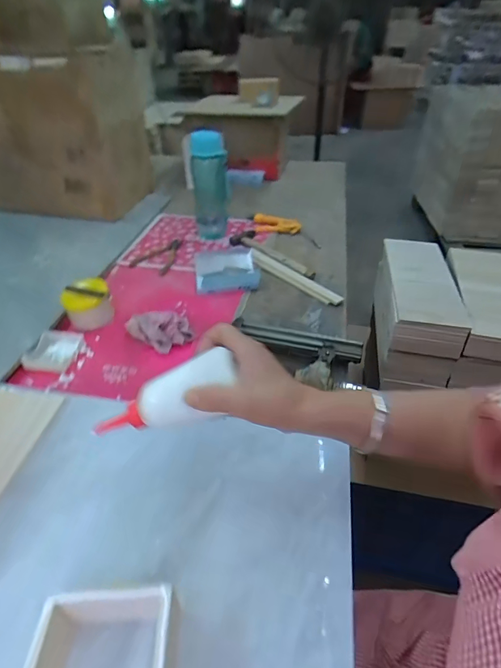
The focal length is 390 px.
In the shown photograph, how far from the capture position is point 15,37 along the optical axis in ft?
3.614

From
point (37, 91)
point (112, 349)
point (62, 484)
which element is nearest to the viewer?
point (62, 484)

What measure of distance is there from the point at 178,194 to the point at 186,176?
5.8 centimetres

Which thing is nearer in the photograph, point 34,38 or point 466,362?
point 466,362

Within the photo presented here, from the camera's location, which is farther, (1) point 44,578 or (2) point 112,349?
(2) point 112,349

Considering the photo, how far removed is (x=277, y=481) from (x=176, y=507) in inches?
4.61

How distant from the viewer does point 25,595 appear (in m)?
0.361

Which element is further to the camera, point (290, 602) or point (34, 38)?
point (34, 38)

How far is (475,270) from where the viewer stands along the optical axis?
0.675 metres

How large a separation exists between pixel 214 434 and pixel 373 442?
0.202m

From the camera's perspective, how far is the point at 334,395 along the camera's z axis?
0.372m

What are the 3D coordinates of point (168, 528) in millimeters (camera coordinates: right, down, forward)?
(-87, 205, 408)

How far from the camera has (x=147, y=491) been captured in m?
0.433

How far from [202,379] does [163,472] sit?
15.7 cm

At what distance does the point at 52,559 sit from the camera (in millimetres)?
381

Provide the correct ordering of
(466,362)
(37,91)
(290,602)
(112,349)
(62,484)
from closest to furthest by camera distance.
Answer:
(290,602)
(62,484)
(466,362)
(112,349)
(37,91)

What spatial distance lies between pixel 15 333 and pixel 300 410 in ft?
1.805

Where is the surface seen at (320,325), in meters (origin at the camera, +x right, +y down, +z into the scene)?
(0.126, -0.016, 0.699)

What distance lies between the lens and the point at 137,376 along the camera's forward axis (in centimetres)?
61.1

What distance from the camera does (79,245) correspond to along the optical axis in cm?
91.8

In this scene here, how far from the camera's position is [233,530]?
0.409m

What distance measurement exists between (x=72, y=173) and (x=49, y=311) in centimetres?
45.0

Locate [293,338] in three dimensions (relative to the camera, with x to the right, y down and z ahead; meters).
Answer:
(0.069, 0.008, 0.615)
